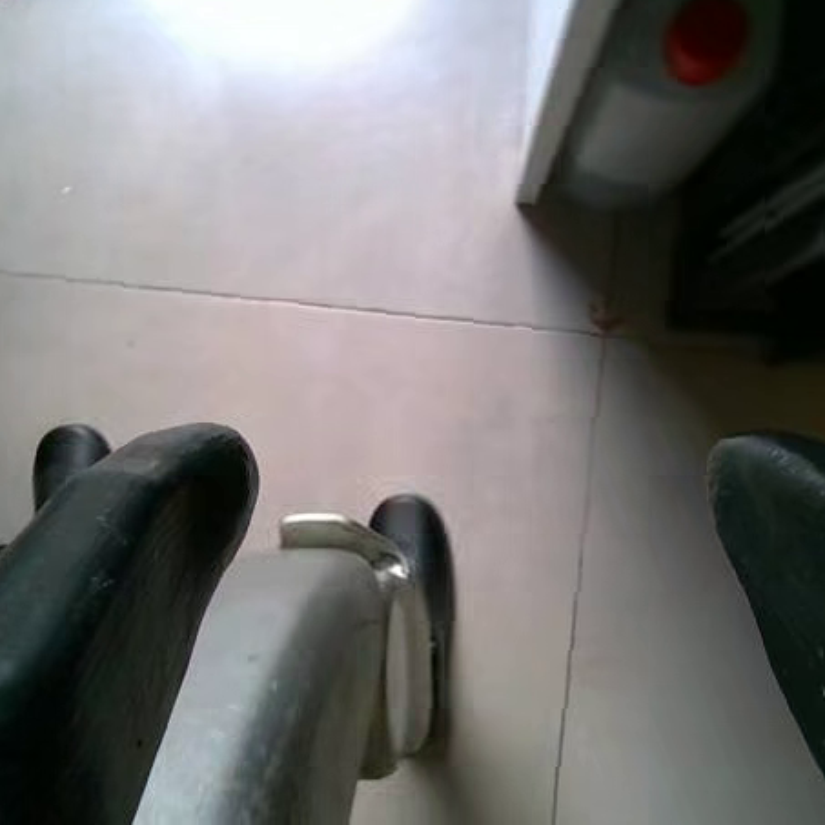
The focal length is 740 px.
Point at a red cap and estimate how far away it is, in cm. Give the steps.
Position in the image: (678, 61)
Endpoints: (663, 40), (747, 40)
Apparent size = 747 − 663 = 84 px
True size ≈ 4.1 cm
Distance from the camera = focal length × true size ÷ apparent size = 740 × 4.1 ÷ 84 = 36.1 cm
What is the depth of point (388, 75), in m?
0.64
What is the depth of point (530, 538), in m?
0.62
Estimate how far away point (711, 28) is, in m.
0.36
